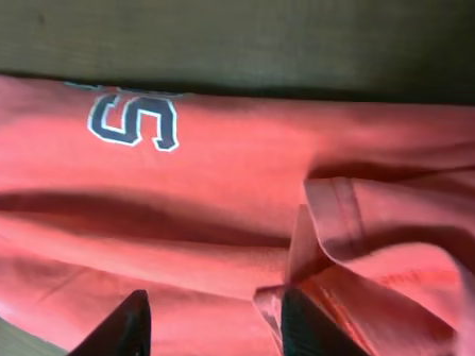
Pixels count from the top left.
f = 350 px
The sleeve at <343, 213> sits seventy-two millimetres from the gripper's fingertips.
